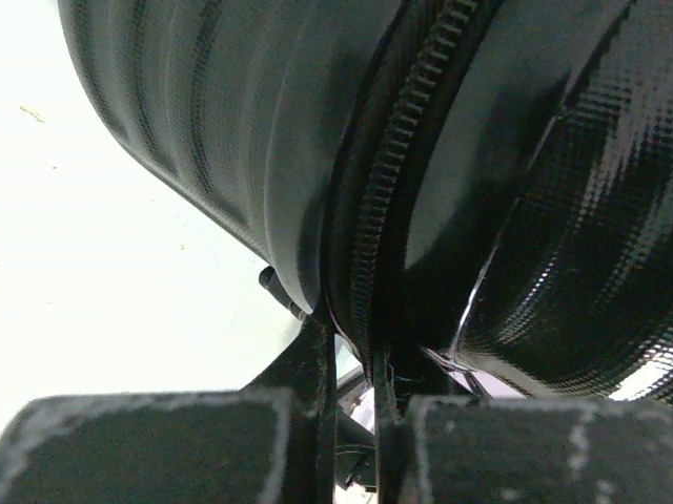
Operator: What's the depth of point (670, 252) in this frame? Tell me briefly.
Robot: Approximately 6.5 cm.
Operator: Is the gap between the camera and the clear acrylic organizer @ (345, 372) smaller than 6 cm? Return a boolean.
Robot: I don't see the clear acrylic organizer anywhere in the frame.
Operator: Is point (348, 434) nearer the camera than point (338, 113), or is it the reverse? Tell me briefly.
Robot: Closer: point (338, 113)
